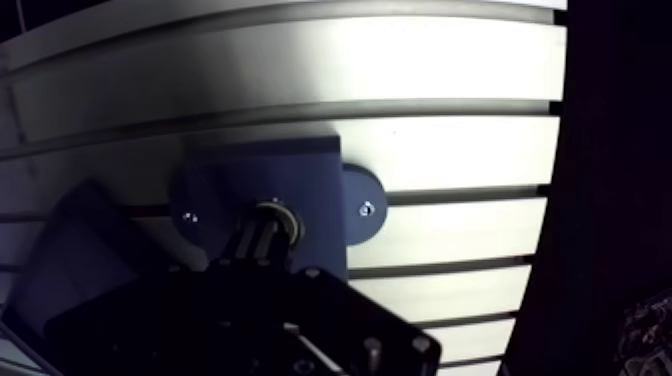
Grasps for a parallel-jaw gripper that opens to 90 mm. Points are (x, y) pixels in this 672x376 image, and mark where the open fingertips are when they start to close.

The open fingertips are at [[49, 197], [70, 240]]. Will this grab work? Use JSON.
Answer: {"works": true}

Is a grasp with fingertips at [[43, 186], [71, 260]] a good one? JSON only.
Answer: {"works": true}

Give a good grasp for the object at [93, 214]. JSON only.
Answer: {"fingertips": [[42, 201], [66, 251]]}

